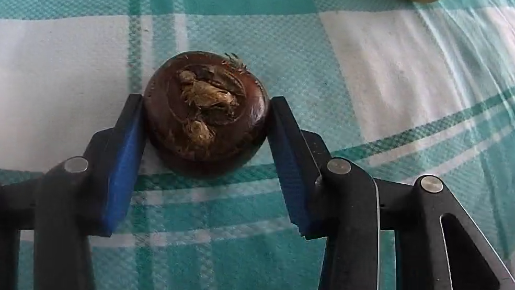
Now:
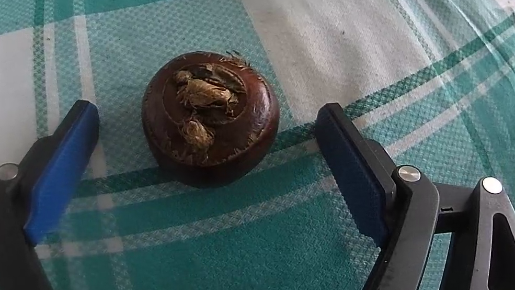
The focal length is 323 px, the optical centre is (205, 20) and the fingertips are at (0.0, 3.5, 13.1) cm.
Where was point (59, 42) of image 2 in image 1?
[158, 36]
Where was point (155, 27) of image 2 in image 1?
[251, 38]
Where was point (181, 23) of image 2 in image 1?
[275, 40]
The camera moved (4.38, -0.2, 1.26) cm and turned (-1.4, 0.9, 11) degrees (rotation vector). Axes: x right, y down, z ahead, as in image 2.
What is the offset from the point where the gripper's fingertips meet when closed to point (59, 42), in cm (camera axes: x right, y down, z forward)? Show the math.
In image 1: (158, 36)
Lens distortion: too large to triangulate
Estimated depth ≈ 13.8 cm
Right of the camera ≈ -6.7 cm
Down from the camera ≈ 1.0 cm
Offset = (right, down, depth) − fingertips = (-6.7, 1.0, 13.8) − (0.0, 3.5, 13.1) = (-6.7, -2.5, 0.7) cm
Between the fingers? no
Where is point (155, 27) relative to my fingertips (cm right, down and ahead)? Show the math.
In image 1: (251, 38)
Lens distortion: small
With the camera's turn undone = (251, 38) rotated by (1.4, -0.9, -11) degrees = (248, 22)
Shift in x = 248 − 155 = 93 px
Pixels from centre = 248 − 205 = 43 px
Depth = (focal length × move right − pixels from centre × move ahead) / shift = (323 × 4.38 − 43 × 1.26) / 93 = (1414.74 − 54.18) / 93 = 1360.56 / 93 = 14.6 cm
Right of the camera = (x − centre x) × depth / focal length = (155 − 205) × 14.6 / 323 = -2.3 cm
Down from the camera = (y − centre y) × depth / focal length = (27 − 20) × 14.6 / 323 = 0.3 cm
Offset = (right, down, depth) − fingertips = (-2.3, 0.3, 14.6) − (0.0, 3.5, 13.1) = (-2.3, -3.2, 1.5) cm
Between the fingers? no
